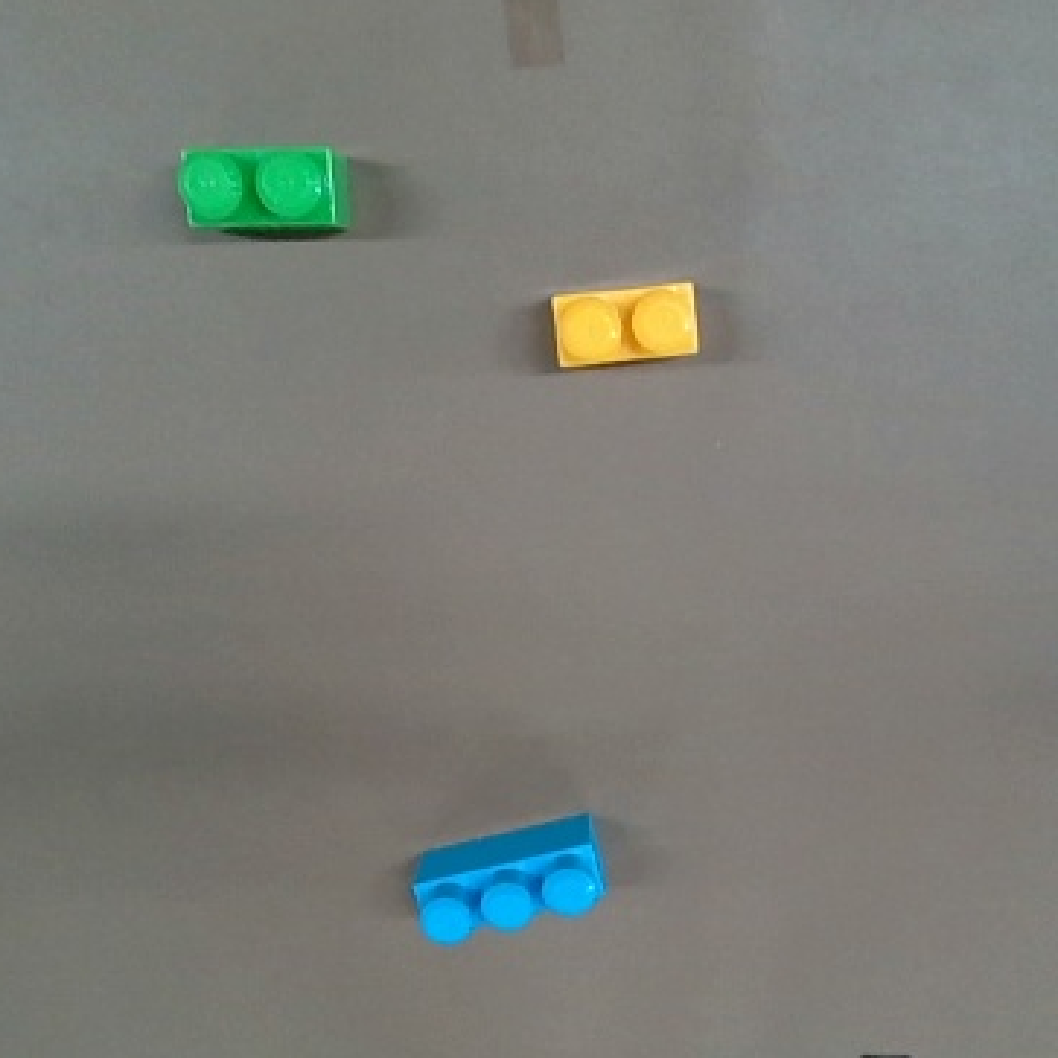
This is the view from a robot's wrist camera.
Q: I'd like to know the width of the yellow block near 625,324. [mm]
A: ~32 mm.
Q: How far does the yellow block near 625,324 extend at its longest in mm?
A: ~65 mm.
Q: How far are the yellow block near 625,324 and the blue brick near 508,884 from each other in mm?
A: ~277 mm.
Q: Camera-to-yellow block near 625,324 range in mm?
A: ~500 mm.
